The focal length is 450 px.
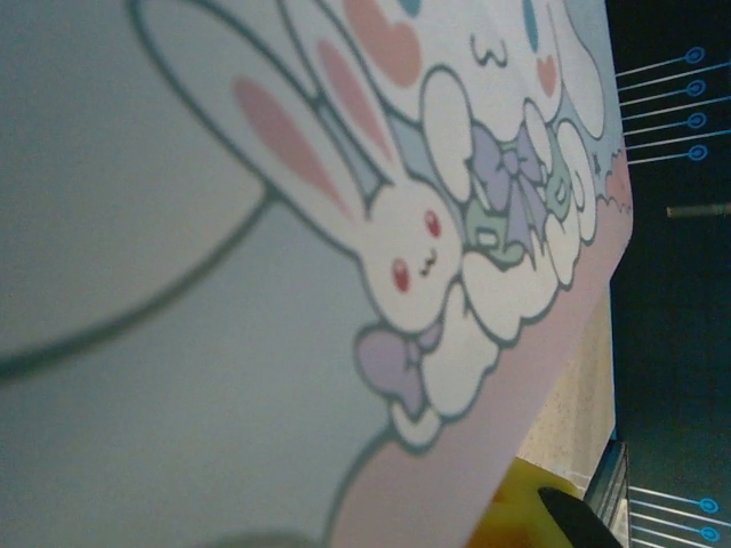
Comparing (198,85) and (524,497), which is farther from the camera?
(524,497)

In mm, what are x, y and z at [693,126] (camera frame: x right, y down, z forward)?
(384, -172, 514)

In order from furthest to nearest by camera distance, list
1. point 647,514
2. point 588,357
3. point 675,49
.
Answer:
point 647,514, point 675,49, point 588,357

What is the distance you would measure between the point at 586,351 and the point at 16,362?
0.47 m

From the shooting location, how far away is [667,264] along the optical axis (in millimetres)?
542

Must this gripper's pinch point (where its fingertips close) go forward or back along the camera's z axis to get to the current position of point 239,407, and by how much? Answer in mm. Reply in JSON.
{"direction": "back", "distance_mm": 64}

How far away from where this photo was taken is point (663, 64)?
0.53m

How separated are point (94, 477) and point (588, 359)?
1.573ft

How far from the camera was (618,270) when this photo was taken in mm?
577

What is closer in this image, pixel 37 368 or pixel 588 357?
pixel 37 368

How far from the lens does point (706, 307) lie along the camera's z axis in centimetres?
52.2

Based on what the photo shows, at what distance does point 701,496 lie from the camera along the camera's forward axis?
0.54m

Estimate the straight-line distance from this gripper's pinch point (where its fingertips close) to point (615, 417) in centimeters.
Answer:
62.6

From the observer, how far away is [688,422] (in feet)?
1.79

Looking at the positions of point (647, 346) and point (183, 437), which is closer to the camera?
point (183, 437)

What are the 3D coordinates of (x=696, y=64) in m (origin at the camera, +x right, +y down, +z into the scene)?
(0.381, -0.240, 0.507)

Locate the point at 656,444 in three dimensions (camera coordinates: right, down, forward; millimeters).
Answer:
(375, 221, 568)

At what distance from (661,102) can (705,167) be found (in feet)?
0.31

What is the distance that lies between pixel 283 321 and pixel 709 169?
25.04 inches

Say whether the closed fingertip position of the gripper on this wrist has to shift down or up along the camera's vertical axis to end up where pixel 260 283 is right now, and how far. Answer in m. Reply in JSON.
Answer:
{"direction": "up", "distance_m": 0.034}

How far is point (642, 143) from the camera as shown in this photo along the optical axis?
0.55 m

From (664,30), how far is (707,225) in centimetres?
23.7

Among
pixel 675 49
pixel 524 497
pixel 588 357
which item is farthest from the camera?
pixel 675 49

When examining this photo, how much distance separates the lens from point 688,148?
0.52m

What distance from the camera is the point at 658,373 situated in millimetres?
559

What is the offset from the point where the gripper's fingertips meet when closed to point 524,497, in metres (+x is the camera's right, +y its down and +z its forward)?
(0.020, -0.004, -0.034)
